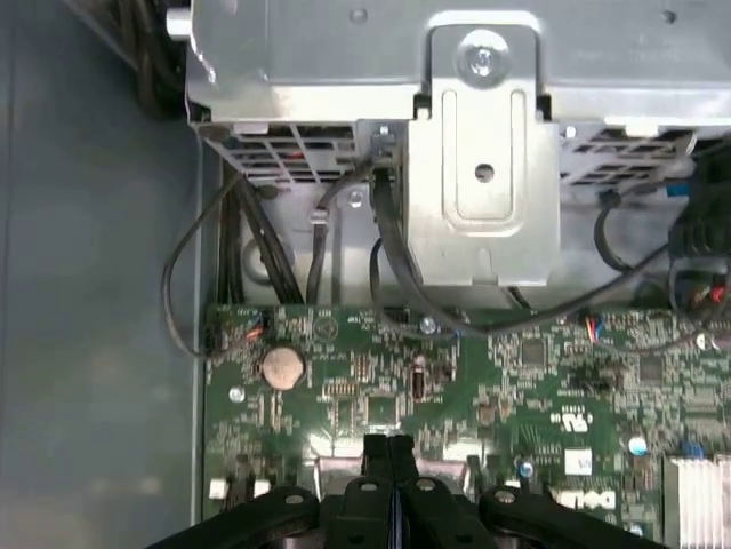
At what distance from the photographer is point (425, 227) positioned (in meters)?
0.143

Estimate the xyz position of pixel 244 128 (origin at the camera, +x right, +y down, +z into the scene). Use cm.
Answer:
(-4.0, -5.1, 15.2)

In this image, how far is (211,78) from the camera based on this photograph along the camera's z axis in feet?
0.485

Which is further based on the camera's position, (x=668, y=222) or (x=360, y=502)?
(x=668, y=222)

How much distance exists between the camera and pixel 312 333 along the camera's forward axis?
225 millimetres

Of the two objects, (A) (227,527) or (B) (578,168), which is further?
(B) (578,168)

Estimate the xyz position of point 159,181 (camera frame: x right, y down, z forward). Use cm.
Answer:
(-8.2, -4.0, 18.2)

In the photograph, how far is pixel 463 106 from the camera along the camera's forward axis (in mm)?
145

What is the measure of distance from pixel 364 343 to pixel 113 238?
121 mm

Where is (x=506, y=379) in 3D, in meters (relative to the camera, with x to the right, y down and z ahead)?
(0.071, 0.049, 0.222)

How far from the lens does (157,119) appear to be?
17.5cm

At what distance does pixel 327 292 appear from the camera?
241mm

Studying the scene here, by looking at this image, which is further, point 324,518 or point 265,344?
point 265,344

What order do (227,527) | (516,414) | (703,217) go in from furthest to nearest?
(516,414)
(703,217)
(227,527)

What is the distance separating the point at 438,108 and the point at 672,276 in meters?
0.151

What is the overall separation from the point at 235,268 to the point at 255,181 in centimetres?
4.7

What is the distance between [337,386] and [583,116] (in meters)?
0.156

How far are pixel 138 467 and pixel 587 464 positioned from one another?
20.1cm

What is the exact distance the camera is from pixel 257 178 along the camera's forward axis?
0.223m

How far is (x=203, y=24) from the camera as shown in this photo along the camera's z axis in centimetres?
14.7

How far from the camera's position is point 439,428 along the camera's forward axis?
222 millimetres

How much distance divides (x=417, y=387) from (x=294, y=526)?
0.116 m

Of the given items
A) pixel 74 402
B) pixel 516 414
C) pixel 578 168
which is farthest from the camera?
pixel 516 414
